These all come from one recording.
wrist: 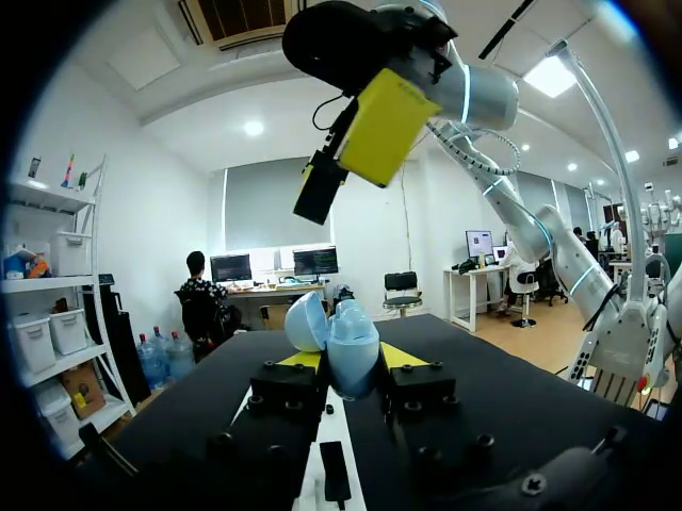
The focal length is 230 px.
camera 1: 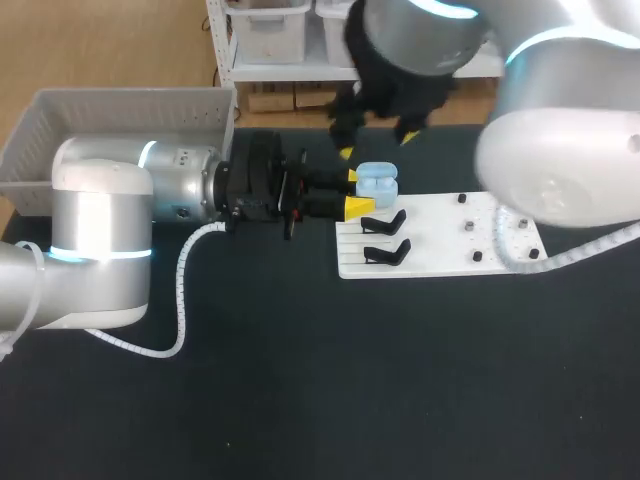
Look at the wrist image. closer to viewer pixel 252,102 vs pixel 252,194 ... pixel 252,102
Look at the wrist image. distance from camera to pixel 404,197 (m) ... 3.02
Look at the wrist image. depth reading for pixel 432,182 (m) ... 2.88
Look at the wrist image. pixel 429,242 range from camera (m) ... 2.96
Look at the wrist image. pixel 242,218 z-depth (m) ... 2.82
